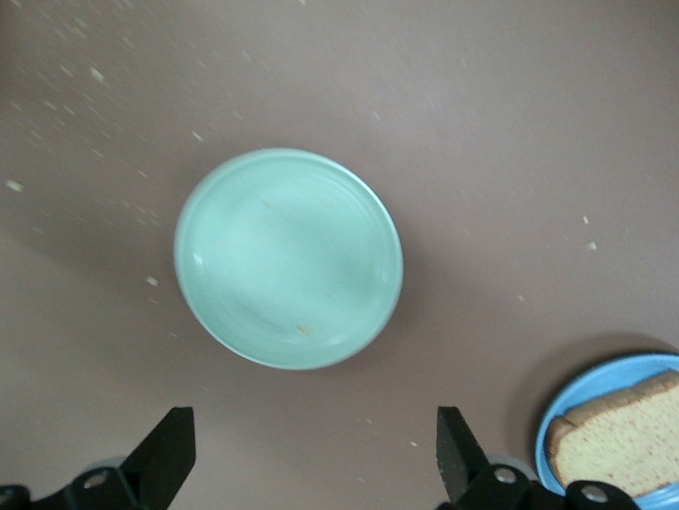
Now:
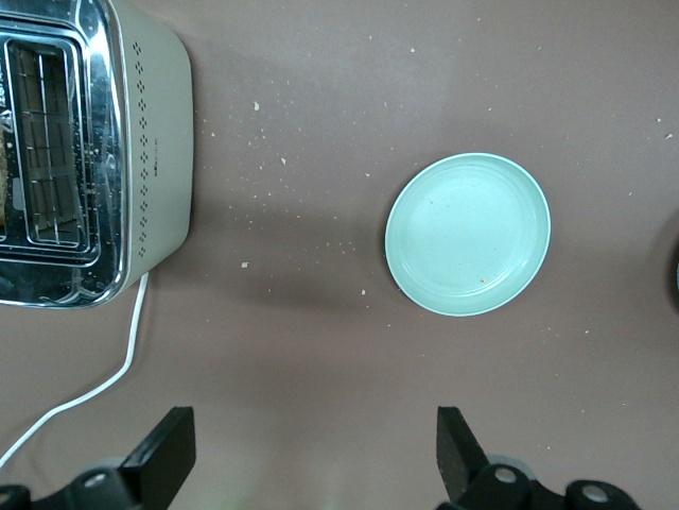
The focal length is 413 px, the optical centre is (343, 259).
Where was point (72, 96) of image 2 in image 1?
out of view
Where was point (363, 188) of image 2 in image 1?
[188, 151]
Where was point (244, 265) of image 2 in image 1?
[15, 186]
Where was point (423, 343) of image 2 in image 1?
[209, 374]
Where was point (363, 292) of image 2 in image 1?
[152, 281]
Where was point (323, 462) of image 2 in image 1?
[49, 466]
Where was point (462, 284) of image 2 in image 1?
[274, 321]
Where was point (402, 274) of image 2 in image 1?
[200, 278]
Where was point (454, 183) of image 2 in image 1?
[300, 191]
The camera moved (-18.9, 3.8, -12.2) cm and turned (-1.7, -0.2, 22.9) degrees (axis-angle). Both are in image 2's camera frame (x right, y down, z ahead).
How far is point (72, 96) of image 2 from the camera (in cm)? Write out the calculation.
Match in image 1: out of view, so can't triangulate
Depth by eye ≈ 27.6 cm
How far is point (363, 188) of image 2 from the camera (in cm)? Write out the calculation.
Match in image 1: (188, 151)
Lens distortion: small
With the camera's turn undone = (188, 151) rotated by (1.7, 0.2, -22.9) degrees = (156, 207)
Disparity in x = 156 - 363 = -207 px
Pixels from centre = 156 - 343 = -187 px
Depth = (focal length · move right - pixels from centre · move ahead) / disparity = (413 · (-18.9) - (-187) · (-12.2)) / (-207) = (-7805.7 - 2281.4) / (-207) = -10087.1 / (-207) = 48.7 cm
